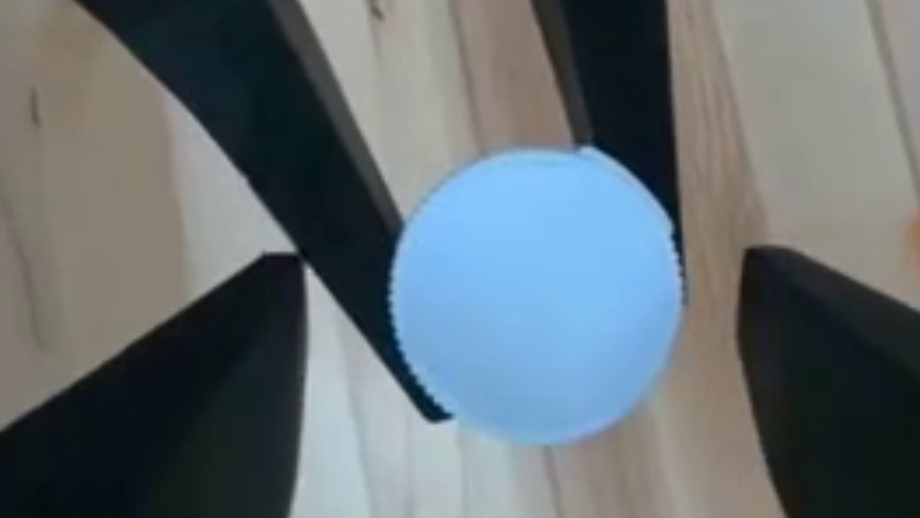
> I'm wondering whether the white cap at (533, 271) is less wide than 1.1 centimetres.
No.
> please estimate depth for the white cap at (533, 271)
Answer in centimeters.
10.2 centimetres.
